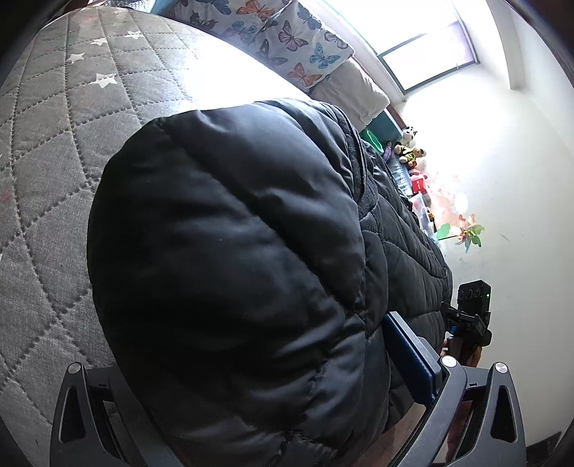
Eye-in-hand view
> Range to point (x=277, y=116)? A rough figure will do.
0.08 metres.
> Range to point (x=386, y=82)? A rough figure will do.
1.99 metres.
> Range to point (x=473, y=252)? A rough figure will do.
1.52 metres.
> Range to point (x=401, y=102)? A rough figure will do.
2.25 metres.
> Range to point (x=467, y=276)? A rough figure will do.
1.55 metres.
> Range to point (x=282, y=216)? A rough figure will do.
0.07 metres.
